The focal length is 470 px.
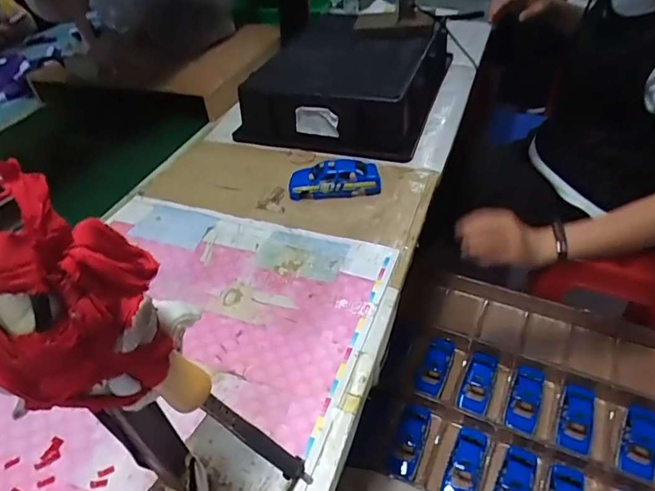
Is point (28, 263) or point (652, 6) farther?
point (652, 6)

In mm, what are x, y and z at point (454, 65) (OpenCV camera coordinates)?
(300, -426, 1107)

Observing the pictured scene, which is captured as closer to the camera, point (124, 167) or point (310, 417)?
point (310, 417)

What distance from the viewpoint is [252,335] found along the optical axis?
49.7cm

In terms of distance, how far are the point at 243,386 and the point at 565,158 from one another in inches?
35.45

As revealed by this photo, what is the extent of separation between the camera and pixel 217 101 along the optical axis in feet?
2.871

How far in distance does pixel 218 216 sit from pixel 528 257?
464 mm

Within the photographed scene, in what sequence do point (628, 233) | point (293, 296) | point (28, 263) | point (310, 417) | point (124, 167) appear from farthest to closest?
point (124, 167), point (628, 233), point (293, 296), point (310, 417), point (28, 263)

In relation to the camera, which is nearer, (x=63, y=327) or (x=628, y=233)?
(x=63, y=327)

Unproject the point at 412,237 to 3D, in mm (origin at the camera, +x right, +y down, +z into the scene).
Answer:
(112, -11, 614)

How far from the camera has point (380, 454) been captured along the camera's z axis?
0.776 m

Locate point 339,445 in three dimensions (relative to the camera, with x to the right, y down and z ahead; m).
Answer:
(0.011, 0.174, 0.408)

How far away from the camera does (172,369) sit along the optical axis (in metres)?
0.229

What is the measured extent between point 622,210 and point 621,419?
368 millimetres

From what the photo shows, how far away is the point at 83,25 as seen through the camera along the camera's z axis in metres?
0.967

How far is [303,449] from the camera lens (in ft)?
1.329

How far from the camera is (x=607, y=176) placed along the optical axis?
104.7 cm

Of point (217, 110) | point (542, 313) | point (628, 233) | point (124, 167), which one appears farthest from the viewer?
point (124, 167)

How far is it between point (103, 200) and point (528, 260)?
3.564 ft

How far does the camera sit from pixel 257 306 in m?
0.526

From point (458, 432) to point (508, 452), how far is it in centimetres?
8.2

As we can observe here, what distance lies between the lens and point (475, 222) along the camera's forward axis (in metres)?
0.660

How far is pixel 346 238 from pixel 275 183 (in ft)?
0.593
